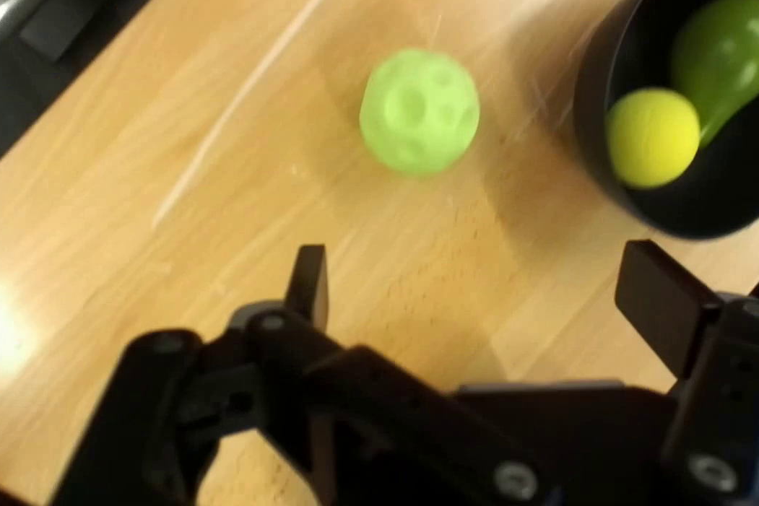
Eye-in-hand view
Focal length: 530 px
Which side edge of the image does the green pear fail to be nearer to than the green ball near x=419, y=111, left or right?
Answer:
left
If this photo were rotated 180 degrees, which side of the green ball would the green pear be on: right or left?
Answer:
left
